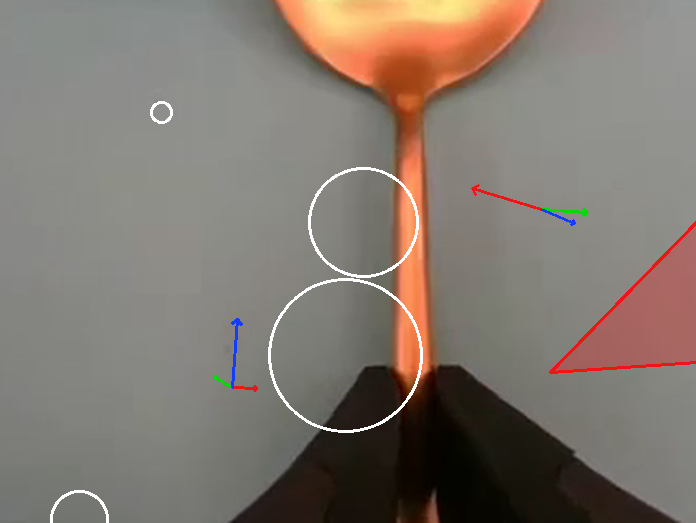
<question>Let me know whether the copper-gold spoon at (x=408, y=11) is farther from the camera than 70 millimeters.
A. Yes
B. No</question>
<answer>A</answer>
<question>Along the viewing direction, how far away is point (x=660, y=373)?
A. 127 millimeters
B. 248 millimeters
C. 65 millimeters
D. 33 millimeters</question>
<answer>A</answer>
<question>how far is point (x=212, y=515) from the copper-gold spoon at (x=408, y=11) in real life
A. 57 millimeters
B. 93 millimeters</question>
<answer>B</answer>
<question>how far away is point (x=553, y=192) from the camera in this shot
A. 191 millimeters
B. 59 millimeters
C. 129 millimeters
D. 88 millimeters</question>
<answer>C</answer>
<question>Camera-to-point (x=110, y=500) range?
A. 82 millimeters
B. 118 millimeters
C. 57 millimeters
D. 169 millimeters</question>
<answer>B</answer>
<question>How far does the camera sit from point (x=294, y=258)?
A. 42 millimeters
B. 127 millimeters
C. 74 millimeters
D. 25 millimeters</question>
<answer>B</answer>
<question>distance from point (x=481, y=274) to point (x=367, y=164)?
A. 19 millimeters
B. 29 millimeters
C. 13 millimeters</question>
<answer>B</answer>
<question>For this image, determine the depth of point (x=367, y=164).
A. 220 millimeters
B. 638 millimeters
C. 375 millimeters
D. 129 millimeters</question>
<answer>D</answer>
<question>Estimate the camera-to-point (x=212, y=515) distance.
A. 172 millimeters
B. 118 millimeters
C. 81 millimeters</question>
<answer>B</answer>
